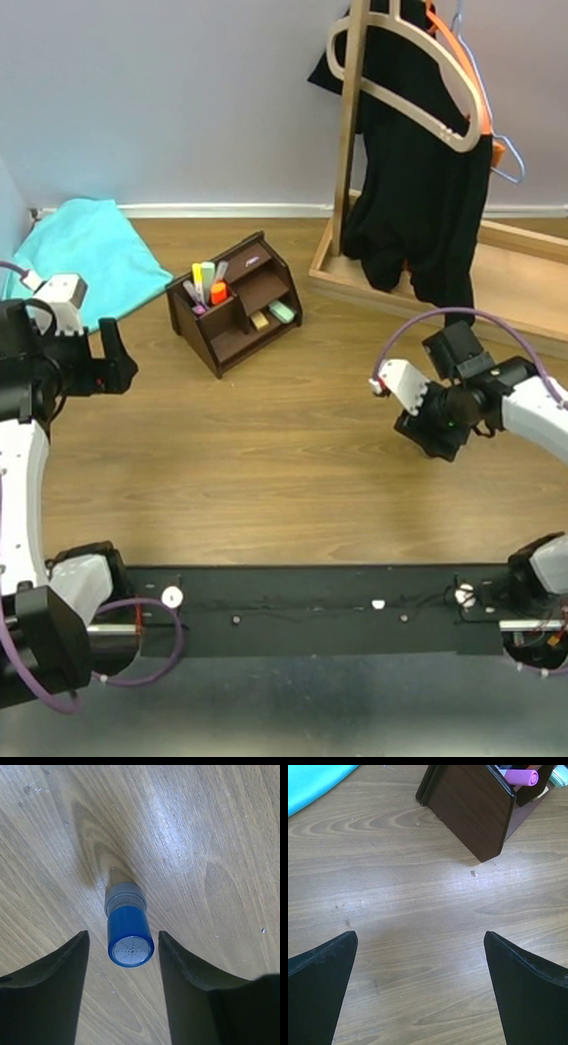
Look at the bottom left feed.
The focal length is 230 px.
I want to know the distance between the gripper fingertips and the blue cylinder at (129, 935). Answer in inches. 0.9 in
